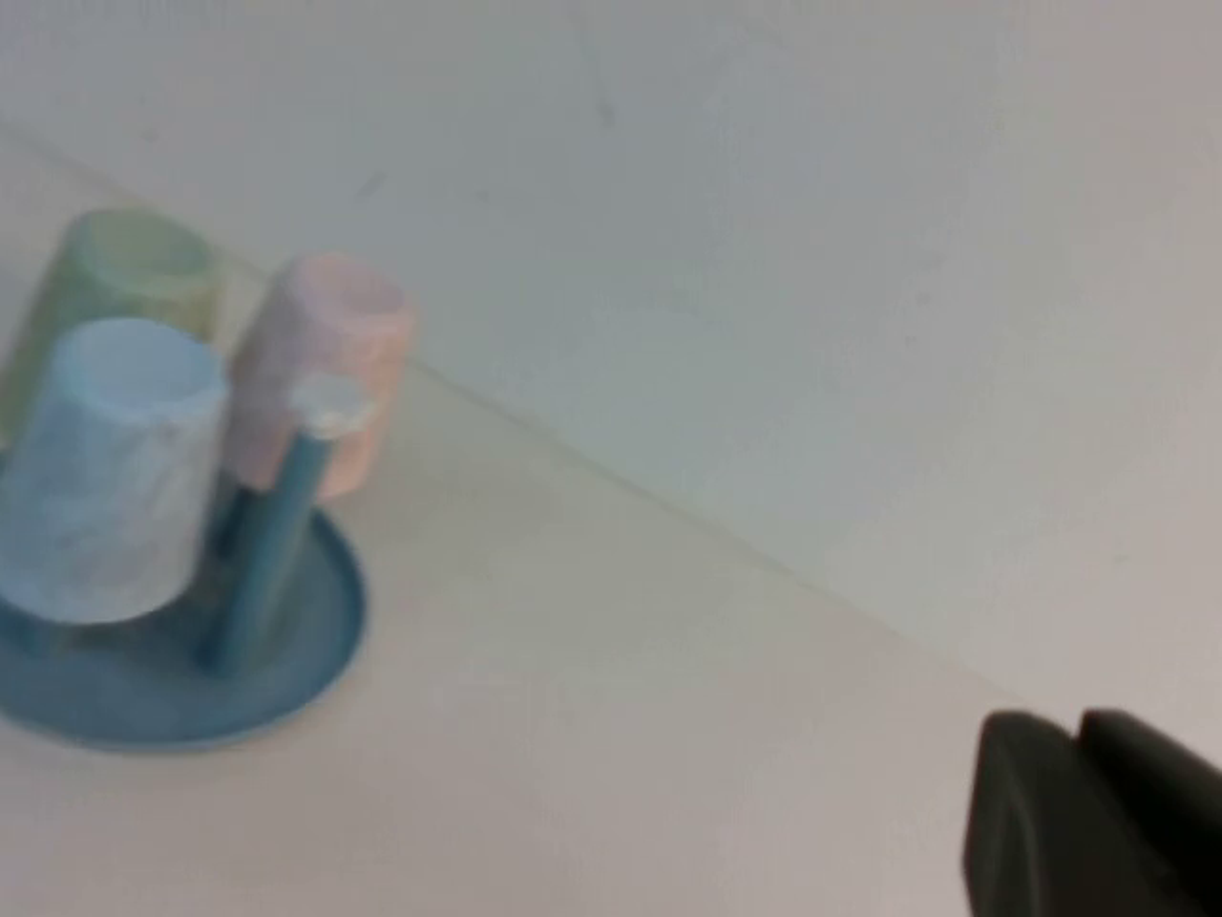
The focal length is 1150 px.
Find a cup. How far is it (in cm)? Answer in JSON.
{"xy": [107, 476], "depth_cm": 38.4}
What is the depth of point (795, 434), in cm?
69.9
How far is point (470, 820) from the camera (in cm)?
47.7
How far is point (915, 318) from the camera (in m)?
0.644
